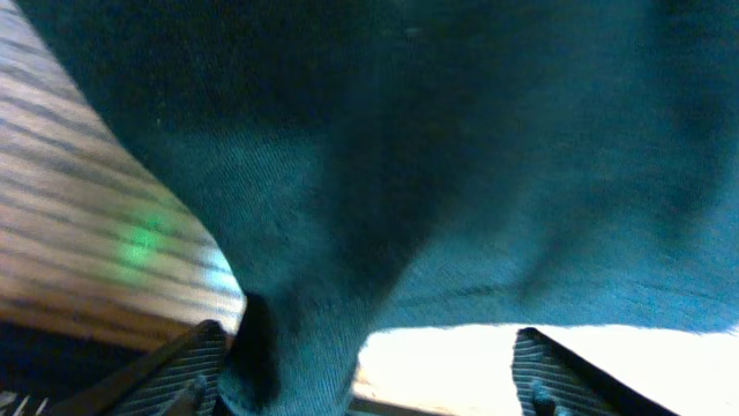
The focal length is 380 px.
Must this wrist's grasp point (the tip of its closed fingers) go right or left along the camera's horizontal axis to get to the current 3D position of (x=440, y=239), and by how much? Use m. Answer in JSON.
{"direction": "right", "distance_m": 0.018}

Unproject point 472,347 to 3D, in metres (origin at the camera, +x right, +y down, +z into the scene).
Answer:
(0.033, 0.045, 0.121)

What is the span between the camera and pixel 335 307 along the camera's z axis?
96 mm

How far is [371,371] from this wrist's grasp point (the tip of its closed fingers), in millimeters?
41

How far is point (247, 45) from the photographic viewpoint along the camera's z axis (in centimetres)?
6.6

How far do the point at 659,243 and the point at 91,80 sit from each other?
0.425ft

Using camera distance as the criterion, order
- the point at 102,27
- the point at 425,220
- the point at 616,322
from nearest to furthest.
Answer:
the point at 102,27, the point at 425,220, the point at 616,322

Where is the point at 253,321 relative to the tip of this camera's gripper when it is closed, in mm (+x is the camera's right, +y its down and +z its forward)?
(-30, -4, 4)

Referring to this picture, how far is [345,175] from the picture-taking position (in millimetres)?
82

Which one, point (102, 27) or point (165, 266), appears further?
point (165, 266)

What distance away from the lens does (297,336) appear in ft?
0.323

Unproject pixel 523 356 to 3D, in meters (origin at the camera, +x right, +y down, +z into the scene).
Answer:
(0.037, 0.035, 0.090)

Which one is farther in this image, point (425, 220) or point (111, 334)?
point (111, 334)

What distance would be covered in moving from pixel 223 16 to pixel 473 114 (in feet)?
0.161

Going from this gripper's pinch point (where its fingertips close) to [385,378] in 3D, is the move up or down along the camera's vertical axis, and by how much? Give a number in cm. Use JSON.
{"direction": "down", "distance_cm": 2.6}

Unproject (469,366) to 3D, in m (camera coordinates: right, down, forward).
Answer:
(0.034, 0.054, 0.129)

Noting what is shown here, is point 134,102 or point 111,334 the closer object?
point 134,102

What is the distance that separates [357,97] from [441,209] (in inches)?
1.28

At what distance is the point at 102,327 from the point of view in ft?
0.369

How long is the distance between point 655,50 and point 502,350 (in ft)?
0.308

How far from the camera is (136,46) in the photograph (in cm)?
6.5

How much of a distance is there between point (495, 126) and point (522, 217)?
2.5cm

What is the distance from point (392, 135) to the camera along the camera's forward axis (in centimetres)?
7.7

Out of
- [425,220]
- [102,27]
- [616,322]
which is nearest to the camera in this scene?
[102,27]

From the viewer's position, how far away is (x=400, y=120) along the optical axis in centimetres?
7.5

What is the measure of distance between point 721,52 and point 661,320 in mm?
75

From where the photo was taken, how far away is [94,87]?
7.0 centimetres
